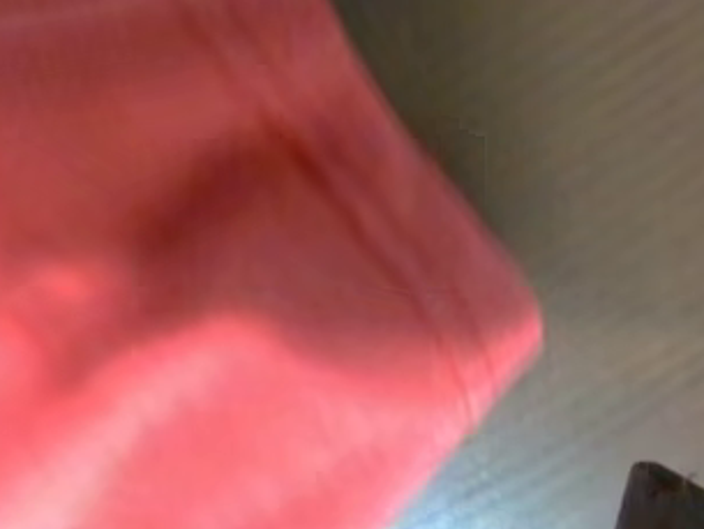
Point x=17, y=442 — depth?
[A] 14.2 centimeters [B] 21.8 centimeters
[A]
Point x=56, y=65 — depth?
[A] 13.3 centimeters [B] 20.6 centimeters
[A]
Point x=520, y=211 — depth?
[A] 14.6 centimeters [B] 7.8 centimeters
[A]
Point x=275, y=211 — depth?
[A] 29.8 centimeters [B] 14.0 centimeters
[B]
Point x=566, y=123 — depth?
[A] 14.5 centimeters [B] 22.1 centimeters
[A]
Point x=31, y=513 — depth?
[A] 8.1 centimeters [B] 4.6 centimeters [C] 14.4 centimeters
[C]
